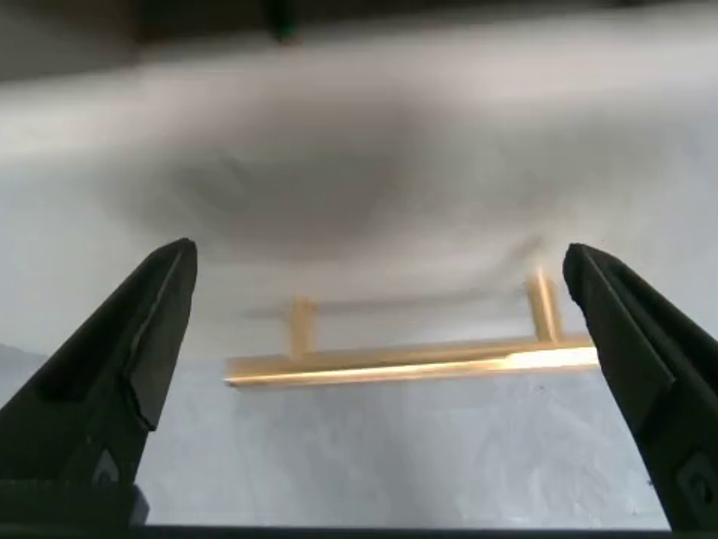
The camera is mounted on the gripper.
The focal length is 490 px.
Measured in 3D, the distance from the point at (223,454) to the point at (439,440) is 10.2 inches.
Seen from the camera, the point at (287,451) lies at a depth of 22.9 inches.
The point at (223,454) has a depth from the camera of 23.1 inches.
